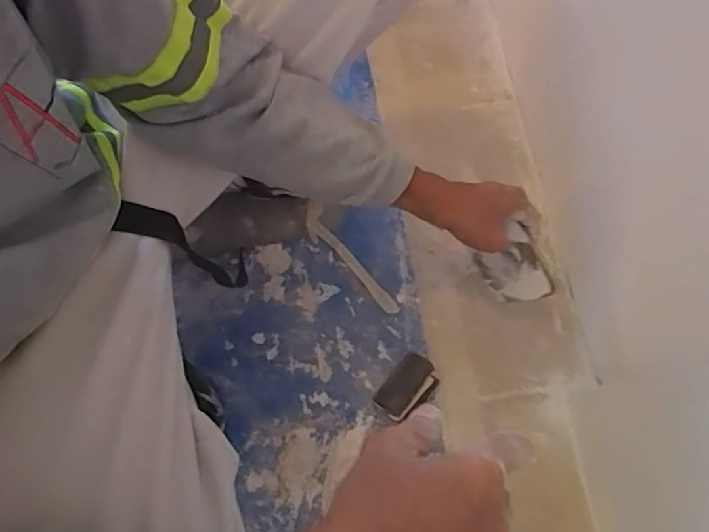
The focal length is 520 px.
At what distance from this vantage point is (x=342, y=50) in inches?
17.28

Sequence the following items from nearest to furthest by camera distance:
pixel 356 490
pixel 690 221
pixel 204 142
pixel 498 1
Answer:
pixel 356 490 < pixel 204 142 < pixel 690 221 < pixel 498 1

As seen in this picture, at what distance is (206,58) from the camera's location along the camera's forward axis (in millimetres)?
358

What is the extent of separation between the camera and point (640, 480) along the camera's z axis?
23.89 inches

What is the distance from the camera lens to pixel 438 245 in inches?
27.70

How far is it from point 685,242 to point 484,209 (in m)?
0.272

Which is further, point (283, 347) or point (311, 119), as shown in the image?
point (283, 347)

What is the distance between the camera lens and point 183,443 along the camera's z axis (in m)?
0.377

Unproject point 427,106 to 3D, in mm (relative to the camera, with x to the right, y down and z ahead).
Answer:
(109, -239, 782)

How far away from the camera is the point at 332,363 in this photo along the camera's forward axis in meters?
0.661

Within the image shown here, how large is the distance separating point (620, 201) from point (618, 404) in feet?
0.801

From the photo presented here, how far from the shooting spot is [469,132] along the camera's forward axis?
0.767 meters

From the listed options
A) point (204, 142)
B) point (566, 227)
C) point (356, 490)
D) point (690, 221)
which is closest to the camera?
point (356, 490)

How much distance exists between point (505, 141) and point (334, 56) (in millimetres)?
391

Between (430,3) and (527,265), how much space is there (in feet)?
1.613

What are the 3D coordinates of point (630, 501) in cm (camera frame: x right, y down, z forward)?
(32.0, 27.3, 60.5)

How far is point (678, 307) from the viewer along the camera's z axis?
611 millimetres

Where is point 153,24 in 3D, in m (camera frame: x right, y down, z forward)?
(-0.119, -0.142, 0.308)

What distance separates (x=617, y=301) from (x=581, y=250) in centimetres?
7.6

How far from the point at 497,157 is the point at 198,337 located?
480 mm

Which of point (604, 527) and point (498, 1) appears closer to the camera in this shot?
point (604, 527)

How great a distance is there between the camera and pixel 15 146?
26.1 cm

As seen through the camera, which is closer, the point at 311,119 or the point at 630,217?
the point at 311,119
